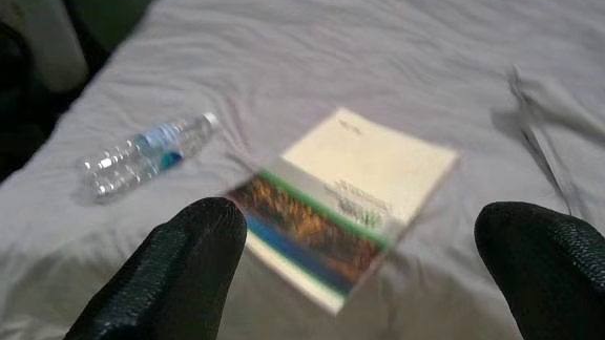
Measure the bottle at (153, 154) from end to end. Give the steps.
Actual size ≈ 20.2 cm
Edges: (81, 186), (216, 127)
Size in the image = √((216 − 81)² + (186 − 127)²) = 147 px
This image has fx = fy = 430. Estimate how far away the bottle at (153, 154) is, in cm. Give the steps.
Distance = focal length × actual size ÷ size in the image = 430 × 20.2 ÷ 147 = 59.1 cm
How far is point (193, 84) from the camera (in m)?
0.784
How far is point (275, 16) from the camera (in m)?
1.017
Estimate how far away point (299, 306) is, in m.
0.520
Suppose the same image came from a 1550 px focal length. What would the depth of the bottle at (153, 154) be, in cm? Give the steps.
Distance = focal length × actual size ÷ size in the image = 1550 × 20.2 ÷ 147 = 213.0 cm
